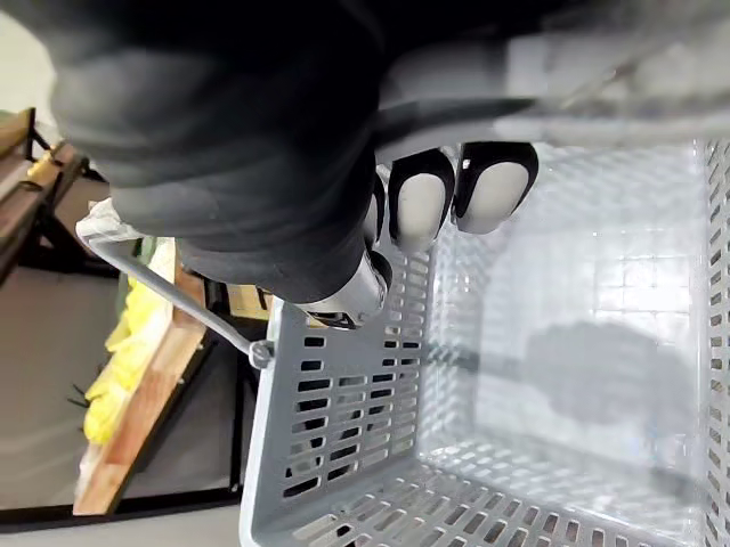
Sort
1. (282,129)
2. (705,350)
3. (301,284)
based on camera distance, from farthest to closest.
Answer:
(705,350) > (301,284) > (282,129)

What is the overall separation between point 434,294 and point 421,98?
0.957 feet

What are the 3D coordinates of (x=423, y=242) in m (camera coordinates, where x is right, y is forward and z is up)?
(0.023, 0.115, 0.015)

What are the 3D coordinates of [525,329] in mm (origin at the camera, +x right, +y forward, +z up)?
(150, 303, -38)

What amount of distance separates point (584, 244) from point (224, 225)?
0.303 meters

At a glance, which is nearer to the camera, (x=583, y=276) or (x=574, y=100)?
(x=574, y=100)

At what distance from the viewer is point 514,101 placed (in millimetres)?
67

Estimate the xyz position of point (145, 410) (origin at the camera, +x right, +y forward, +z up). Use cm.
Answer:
(-41.2, 67.3, -24.4)

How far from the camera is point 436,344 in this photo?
342 mm

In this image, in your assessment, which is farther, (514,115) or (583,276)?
(583,276)

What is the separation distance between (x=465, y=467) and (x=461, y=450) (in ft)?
0.048

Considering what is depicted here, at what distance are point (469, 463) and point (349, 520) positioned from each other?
0.415 feet

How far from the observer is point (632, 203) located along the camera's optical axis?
0.846 ft

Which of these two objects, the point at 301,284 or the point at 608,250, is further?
the point at 608,250

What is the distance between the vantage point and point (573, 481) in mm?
262

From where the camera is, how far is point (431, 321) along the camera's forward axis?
345mm

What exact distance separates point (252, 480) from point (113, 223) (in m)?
0.188

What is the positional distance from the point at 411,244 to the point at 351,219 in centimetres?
4.8

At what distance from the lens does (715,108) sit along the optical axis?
62 millimetres

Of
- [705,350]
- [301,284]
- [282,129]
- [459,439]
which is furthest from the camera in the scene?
[459,439]

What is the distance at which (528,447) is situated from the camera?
28.8cm

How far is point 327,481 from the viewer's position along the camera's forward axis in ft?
0.823

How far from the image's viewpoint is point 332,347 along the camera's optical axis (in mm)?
251
